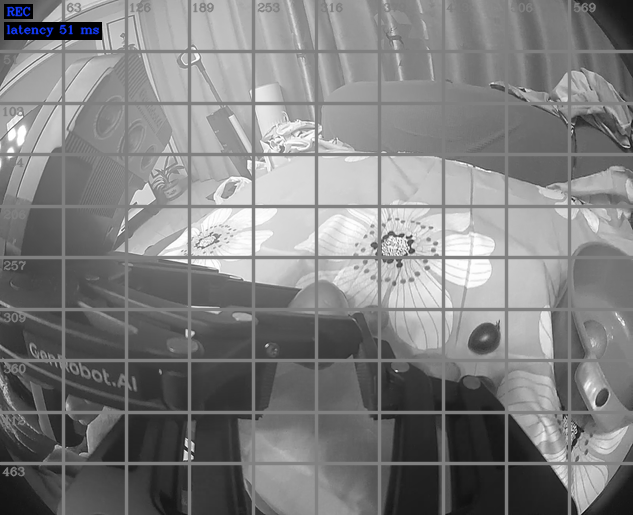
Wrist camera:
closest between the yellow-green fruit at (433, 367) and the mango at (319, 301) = mango
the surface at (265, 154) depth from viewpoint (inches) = 30
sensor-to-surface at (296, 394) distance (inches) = 7
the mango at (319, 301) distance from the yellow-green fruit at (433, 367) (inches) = 4
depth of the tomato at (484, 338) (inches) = 6
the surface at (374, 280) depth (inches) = 10
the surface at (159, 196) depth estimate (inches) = 74
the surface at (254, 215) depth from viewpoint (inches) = 17
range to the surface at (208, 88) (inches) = 52
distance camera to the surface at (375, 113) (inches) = 23
